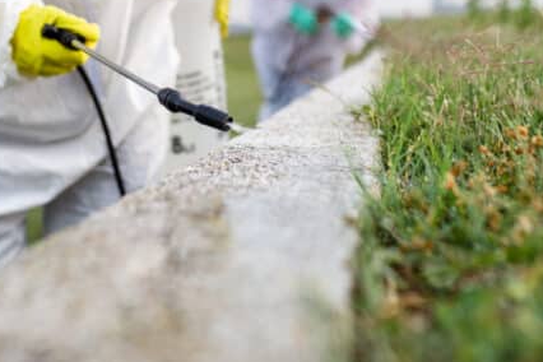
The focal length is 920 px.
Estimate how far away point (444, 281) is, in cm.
98.3
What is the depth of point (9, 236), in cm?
180.9
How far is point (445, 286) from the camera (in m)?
0.980
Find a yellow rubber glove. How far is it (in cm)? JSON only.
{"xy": [45, 49], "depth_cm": 158.8}
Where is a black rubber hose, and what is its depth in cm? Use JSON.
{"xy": [105, 131], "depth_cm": 180.4}
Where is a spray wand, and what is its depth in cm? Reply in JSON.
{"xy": [161, 94], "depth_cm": 156.4}
